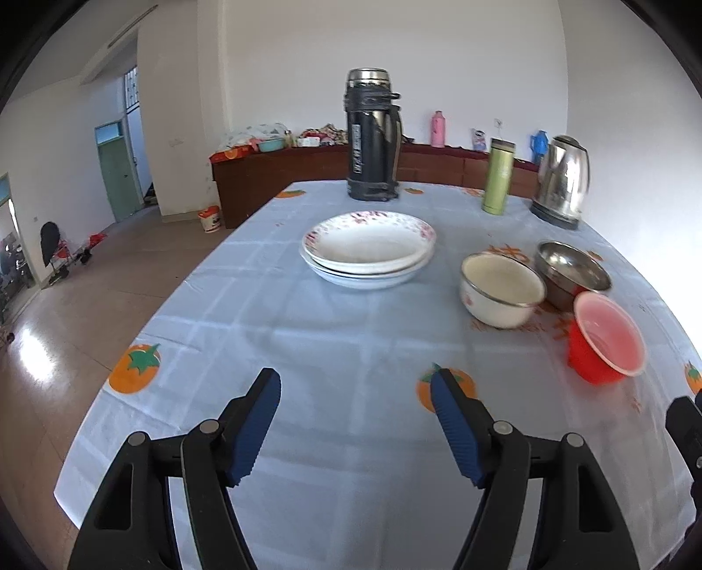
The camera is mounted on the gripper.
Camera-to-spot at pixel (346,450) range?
The camera is 0.182 m from the spot at pixel (346,450).

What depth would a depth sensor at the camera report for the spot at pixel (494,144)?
Close to 0.478 m.

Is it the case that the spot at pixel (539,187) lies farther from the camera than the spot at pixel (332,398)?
Yep.

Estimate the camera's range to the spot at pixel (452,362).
0.242 m or so.

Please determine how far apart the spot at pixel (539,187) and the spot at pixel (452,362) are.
I get 0.645 m.

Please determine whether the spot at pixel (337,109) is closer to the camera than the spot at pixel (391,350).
Nope.

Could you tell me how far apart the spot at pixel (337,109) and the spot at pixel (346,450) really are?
Somewhere around 2.802 m.

